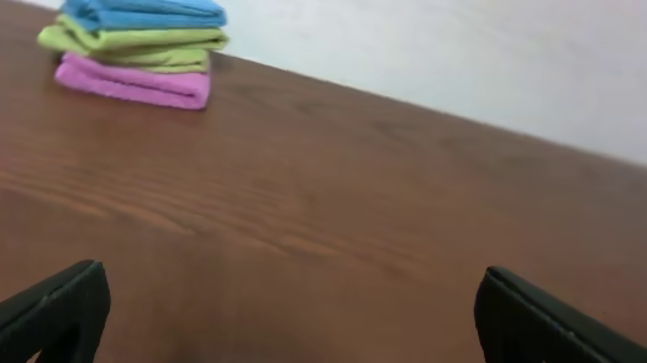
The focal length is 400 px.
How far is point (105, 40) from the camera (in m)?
0.396
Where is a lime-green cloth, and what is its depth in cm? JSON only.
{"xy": [161, 50], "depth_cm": 44.5}
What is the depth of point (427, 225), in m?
0.389
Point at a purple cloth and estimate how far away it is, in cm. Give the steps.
Location: (122, 83)
Edges: (57, 69), (208, 94)
Apparent size = √((208 − 57)² + (94 − 69)²) = 153 px
True size ≈ 15.4 cm
Distance from the camera = focal length × true size ÷ apparent size = 400 × 15.4 ÷ 153 = 40.3 cm
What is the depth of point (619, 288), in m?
0.386
